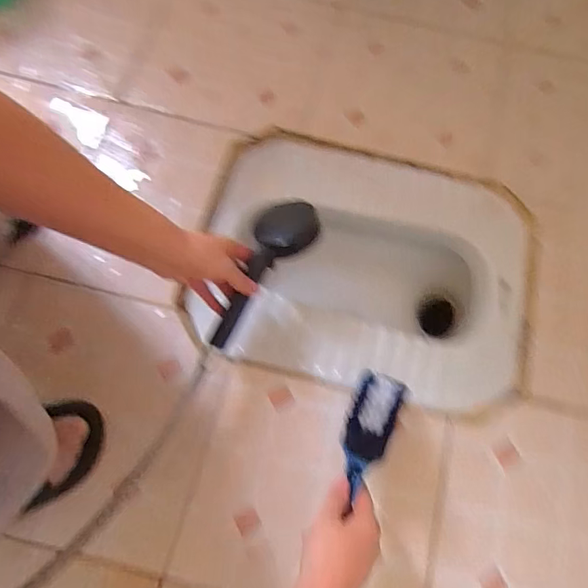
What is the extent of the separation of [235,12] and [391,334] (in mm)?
611

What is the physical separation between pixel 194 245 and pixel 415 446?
0.365 m

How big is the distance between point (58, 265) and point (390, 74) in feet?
1.956

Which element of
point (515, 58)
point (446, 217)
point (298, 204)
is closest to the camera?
point (298, 204)

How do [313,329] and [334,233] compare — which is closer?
[313,329]

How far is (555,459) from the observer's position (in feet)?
1.765

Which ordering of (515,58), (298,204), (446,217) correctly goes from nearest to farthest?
(298,204), (446,217), (515,58)

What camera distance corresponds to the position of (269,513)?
53.6 centimetres

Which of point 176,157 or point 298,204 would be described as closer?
point 298,204

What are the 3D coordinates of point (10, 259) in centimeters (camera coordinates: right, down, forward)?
(-38.1, -4.8, 62.7)

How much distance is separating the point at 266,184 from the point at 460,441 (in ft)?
1.500

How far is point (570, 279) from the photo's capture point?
24.58 inches

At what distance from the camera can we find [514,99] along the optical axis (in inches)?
27.83

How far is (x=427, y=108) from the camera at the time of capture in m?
0.704

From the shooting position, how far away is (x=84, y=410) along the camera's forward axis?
0.571 meters

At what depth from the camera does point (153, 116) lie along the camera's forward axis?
71.2 cm

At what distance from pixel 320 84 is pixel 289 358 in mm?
452

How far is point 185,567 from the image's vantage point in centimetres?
52.1

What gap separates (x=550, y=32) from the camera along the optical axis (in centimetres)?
72.7

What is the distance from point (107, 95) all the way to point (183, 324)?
1.322 feet

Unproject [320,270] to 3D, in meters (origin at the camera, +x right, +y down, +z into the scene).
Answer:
(0.045, -0.040, 0.729)

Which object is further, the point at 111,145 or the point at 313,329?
the point at 111,145

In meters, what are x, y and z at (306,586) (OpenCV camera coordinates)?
(0.011, 0.233, 0.362)
